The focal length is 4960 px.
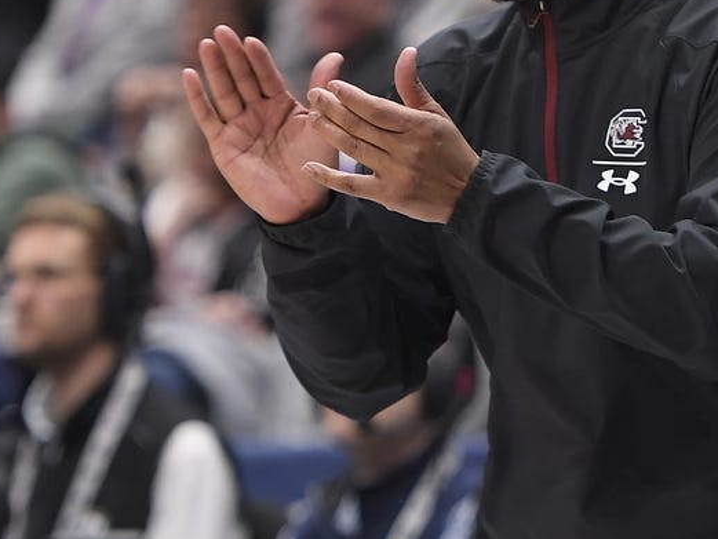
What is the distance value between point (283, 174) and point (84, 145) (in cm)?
1444

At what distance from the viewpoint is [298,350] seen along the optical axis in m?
6.50

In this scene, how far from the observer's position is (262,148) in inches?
252

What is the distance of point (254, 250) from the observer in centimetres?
1668

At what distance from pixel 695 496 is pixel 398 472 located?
5775 mm

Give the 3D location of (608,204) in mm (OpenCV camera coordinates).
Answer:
(299, -78, 5946)

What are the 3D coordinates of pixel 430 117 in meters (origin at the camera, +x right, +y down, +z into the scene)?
(0.08, -0.17, 5.69)

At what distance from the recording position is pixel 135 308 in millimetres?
12871

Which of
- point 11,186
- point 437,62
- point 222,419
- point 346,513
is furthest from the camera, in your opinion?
point 11,186

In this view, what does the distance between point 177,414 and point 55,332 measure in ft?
1.67

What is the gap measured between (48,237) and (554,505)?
675cm

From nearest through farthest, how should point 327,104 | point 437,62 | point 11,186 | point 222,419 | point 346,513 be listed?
point 327,104
point 437,62
point 346,513
point 222,419
point 11,186

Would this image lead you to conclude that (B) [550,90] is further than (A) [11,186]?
No

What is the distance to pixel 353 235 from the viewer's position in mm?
6511

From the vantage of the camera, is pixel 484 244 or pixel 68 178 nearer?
pixel 484 244

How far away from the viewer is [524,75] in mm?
6497

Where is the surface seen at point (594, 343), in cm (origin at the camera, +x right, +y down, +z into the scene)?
(29, 9, 617)

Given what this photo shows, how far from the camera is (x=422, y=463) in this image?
1190cm

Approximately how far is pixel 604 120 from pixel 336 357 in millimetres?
495

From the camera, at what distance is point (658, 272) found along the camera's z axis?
220 inches

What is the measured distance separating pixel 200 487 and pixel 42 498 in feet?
2.18

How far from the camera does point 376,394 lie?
659 cm

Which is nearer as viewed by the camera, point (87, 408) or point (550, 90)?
point (550, 90)
